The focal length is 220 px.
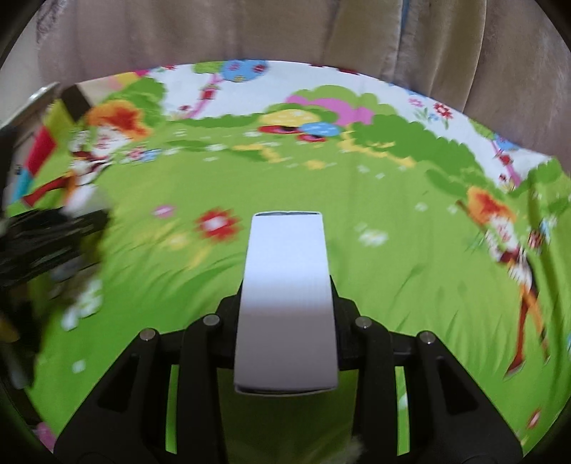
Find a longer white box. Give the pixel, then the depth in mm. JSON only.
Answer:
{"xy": [287, 285], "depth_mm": 83}

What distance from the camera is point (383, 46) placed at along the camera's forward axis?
10.58 inches

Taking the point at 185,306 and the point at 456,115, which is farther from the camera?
the point at 456,115

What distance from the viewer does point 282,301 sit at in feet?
0.257

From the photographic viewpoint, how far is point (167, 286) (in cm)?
13.3

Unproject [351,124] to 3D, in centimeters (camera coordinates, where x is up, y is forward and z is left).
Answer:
(14.7, 29.2, -9.4)

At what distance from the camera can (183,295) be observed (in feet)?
0.427

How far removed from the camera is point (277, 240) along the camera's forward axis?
3.80 inches

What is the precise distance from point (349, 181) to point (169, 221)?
0.571ft

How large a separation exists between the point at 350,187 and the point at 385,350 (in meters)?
0.168

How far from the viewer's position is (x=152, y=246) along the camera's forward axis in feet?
0.503

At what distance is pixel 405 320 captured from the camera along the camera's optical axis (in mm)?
122

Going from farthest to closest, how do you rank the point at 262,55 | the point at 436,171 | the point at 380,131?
the point at 262,55, the point at 380,131, the point at 436,171

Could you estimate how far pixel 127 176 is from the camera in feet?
0.701

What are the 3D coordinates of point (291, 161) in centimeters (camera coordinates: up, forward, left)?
(6.7, 23.1, -0.4)

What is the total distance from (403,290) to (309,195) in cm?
11.4

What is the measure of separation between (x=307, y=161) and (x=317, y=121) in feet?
0.354

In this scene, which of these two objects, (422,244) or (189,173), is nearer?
(422,244)
